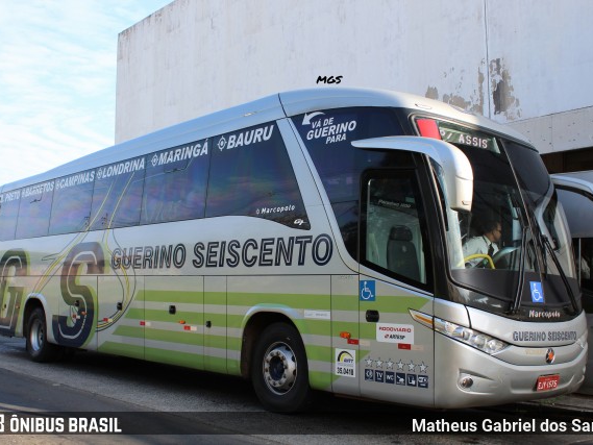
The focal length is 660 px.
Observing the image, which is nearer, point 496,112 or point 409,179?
point 409,179

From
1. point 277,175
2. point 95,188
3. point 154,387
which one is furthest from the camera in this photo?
point 95,188

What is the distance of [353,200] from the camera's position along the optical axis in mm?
7105

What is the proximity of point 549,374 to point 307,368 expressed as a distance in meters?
2.55

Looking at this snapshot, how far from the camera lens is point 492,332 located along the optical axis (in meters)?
6.18

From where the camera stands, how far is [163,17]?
25723 millimetres

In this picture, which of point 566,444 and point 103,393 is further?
point 103,393

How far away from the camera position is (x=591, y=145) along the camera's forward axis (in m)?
12.3

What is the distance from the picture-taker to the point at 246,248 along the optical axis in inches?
331

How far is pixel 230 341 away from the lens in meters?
8.51

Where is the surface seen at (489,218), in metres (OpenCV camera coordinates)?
(1.95, -0.04, 6.67)

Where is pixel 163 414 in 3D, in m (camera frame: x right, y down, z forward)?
(-1.61, 2.31, 7.95)

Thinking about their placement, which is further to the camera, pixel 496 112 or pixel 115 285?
pixel 496 112

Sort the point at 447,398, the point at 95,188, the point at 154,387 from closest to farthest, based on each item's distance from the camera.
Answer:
1. the point at 447,398
2. the point at 154,387
3. the point at 95,188

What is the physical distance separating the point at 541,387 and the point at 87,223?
337 inches

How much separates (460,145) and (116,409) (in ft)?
17.1

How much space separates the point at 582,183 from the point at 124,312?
7089 mm

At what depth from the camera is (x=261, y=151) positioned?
8.45 m

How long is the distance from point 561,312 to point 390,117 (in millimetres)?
2687

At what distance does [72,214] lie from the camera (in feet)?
41.4

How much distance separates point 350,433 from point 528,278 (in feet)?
8.17

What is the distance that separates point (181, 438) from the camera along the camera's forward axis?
6716mm

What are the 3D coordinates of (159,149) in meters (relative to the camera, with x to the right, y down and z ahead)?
(-2.18, -1.16, 10.53)
